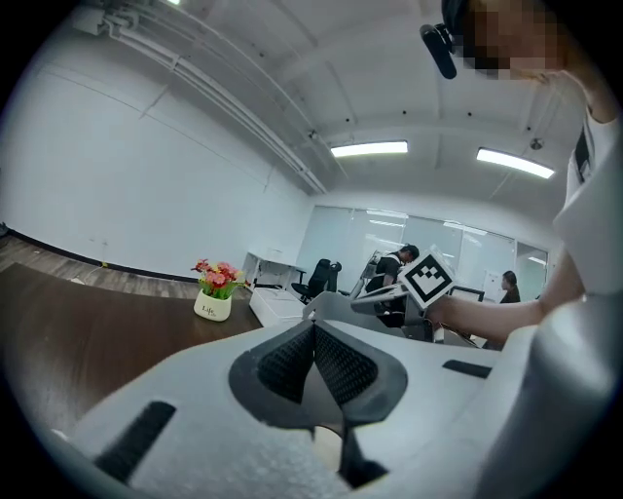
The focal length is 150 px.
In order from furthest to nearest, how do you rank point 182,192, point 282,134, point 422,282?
point 282,134
point 182,192
point 422,282

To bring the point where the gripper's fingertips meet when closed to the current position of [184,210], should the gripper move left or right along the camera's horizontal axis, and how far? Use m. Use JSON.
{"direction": "left", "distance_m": 1.903}

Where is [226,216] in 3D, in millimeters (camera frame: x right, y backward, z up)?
(-1466, -2304, 556)

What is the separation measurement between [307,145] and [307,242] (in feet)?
7.32

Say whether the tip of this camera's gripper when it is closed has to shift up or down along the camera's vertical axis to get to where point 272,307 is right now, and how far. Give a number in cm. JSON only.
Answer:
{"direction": "down", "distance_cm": 16.5}

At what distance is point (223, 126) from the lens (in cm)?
182.4

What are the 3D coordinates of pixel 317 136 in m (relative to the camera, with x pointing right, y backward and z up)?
(0.108, -2.019, 1.800)

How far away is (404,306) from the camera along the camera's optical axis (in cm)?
20.9

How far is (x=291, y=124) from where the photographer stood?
235.5cm

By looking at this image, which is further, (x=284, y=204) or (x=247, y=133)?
(x=284, y=204)

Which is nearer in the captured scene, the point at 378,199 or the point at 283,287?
the point at 378,199

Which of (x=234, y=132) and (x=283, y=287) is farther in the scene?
(x=283, y=287)

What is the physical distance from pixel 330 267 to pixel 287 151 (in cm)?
223.2

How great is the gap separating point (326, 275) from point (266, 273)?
1.29 meters

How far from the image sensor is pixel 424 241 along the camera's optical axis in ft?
7.18

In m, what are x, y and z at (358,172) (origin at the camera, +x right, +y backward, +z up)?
(1.138, -3.187, 1.817)

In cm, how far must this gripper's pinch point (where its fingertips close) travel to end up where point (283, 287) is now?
352.7

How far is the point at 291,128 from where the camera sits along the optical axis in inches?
99.83

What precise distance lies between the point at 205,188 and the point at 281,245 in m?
1.92

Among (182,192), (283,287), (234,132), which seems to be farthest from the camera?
(283,287)

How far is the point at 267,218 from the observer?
9.653 feet

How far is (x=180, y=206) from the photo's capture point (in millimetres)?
1698

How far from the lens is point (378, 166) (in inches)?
115.88

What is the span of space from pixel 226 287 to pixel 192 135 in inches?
102.75

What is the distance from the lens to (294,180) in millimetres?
3320

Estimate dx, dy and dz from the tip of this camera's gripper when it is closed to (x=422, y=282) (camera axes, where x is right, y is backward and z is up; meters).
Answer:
(0.156, -0.072, 0.005)

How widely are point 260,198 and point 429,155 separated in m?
3.47
